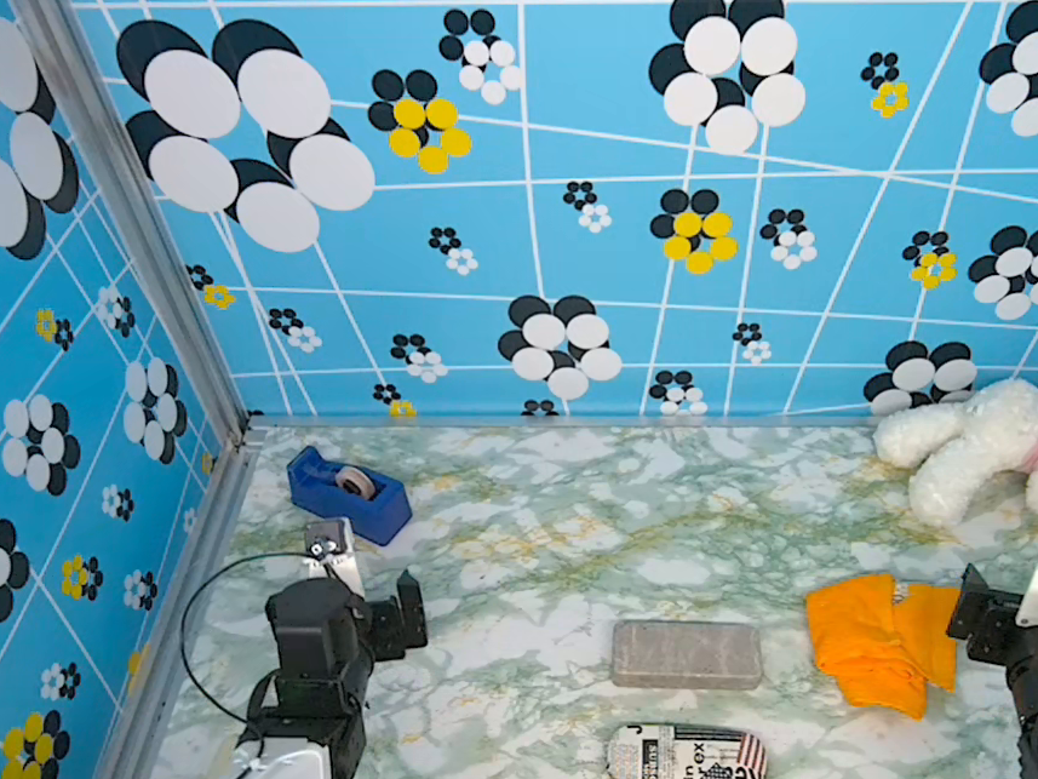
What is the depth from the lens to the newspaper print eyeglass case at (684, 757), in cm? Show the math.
Opposite edges: (605, 749), (762, 765)
Physical size ≈ 15.6 cm
Apparent size = √((762 − 605)² + (765 − 749)²) = 158 px
Focal length ≈ 890 px
Distance from the camera = focal length × physical size / apparent size = 890 × 15.6 / 158 = 87.9 cm
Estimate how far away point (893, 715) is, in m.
0.95
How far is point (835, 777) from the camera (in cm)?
91.5
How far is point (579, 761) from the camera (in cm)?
92.2
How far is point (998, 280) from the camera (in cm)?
109.7
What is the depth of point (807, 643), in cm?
100.7
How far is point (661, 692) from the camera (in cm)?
96.7
